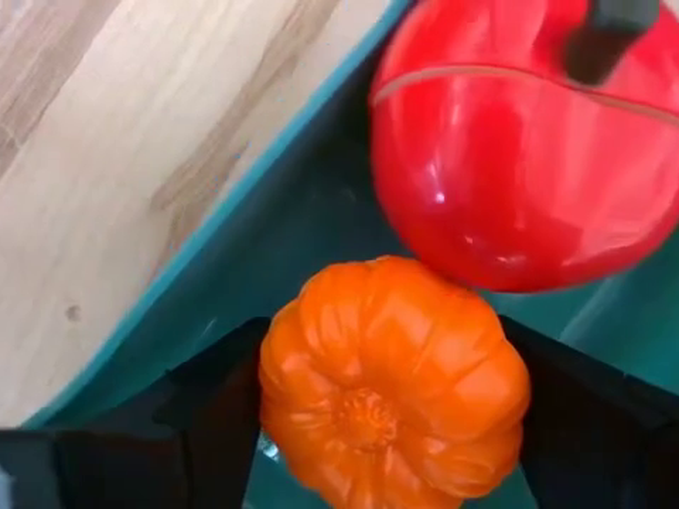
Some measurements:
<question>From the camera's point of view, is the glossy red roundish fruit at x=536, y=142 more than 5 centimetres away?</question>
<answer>yes</answer>
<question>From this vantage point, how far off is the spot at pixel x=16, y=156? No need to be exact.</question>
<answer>about 13 centimetres</answer>
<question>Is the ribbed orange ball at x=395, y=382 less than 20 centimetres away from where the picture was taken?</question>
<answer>yes</answer>
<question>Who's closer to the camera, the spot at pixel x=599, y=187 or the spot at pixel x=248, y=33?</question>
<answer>the spot at pixel x=599, y=187</answer>
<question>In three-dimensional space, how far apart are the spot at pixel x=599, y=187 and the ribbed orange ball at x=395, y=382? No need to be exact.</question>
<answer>about 5 centimetres</answer>
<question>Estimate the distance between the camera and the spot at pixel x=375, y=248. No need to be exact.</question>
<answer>about 13 centimetres</answer>
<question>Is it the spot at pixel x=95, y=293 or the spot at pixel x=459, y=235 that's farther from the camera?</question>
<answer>the spot at pixel x=95, y=293</answer>
